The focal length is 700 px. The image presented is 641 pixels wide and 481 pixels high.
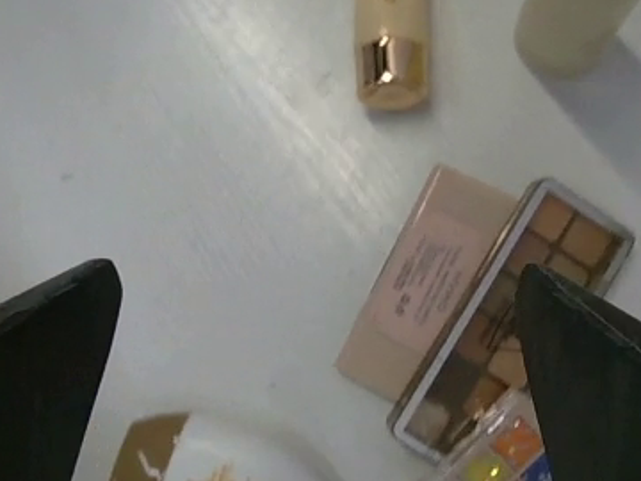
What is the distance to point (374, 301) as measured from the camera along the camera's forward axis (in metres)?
0.316

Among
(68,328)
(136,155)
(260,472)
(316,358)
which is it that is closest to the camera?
(68,328)

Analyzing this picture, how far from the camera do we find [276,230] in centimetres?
33.4

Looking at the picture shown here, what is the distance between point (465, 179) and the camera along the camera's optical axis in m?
0.317

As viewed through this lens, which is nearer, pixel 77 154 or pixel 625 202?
pixel 625 202

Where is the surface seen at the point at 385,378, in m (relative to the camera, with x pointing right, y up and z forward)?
(0.029, -0.060, 0.312)

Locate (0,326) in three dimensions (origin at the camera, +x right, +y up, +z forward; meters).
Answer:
(-0.048, -0.013, 0.108)

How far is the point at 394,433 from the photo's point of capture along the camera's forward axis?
303mm

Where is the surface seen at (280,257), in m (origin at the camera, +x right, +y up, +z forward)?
(-0.019, -0.008, 0.333)

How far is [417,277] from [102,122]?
176mm

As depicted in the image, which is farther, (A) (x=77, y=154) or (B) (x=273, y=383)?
(A) (x=77, y=154)

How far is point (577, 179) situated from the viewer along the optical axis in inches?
12.52

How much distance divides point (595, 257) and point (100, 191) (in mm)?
236

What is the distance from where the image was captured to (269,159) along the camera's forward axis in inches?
13.32

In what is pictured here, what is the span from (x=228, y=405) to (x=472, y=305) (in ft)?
0.396

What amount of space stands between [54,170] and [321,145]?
5.35 inches

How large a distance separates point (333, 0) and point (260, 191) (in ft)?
0.337

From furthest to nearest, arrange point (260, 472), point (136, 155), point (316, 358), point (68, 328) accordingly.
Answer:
point (136, 155)
point (316, 358)
point (260, 472)
point (68, 328)

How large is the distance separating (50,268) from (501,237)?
8.52 inches

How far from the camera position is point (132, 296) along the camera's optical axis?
1.117 ft

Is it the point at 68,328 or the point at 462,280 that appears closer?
the point at 68,328

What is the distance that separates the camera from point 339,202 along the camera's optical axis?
33.2cm

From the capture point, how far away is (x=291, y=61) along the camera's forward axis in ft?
1.124
